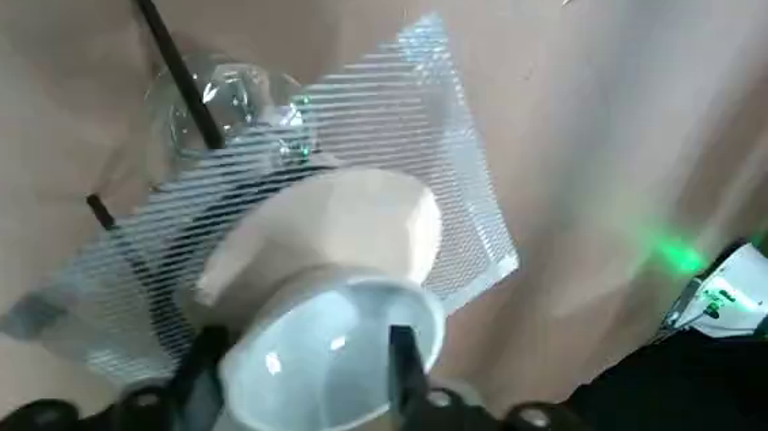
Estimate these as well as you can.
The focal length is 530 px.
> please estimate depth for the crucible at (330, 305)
5.8 in
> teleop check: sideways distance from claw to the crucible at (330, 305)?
0.3 in to the right
